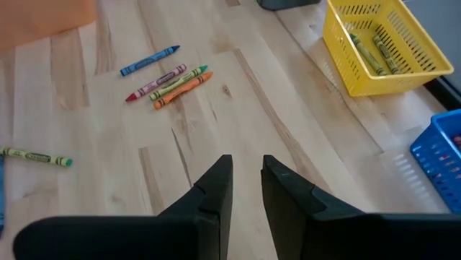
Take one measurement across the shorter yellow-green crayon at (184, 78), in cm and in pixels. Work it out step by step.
Physical span ≈ 9.0 cm
Edges: (151, 98), (207, 65)
Span in pixels = √((207 − 151)² + (98 − 65)²) = 65 px
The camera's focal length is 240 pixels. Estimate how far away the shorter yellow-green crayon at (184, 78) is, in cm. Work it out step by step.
Distance = focal length × physical span ÷ span in pixels = 240 × 9.0 ÷ 65 = 33.2 cm
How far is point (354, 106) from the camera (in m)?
0.316
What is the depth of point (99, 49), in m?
0.341
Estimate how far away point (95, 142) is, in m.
0.272
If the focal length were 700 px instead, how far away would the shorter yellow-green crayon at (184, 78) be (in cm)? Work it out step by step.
Distance = focal length × physical span ÷ span in pixels = 700 × 9.0 ÷ 65 = 96.9 cm
